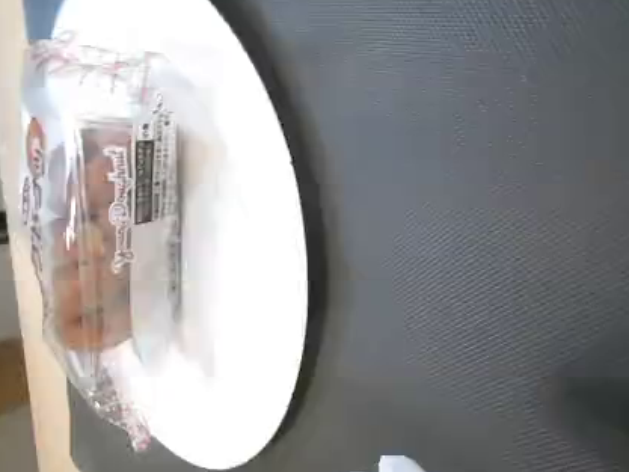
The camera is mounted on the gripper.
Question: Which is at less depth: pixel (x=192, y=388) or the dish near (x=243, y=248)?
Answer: dish near (x=243, y=248)

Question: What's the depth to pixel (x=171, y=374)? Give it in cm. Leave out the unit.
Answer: 27.7

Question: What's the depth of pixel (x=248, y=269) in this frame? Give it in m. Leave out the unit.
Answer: 0.227

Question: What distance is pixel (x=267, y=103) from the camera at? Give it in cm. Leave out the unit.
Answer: 20.1

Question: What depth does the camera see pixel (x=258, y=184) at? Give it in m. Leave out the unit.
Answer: 0.213

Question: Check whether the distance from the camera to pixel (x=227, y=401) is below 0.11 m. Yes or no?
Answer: No.

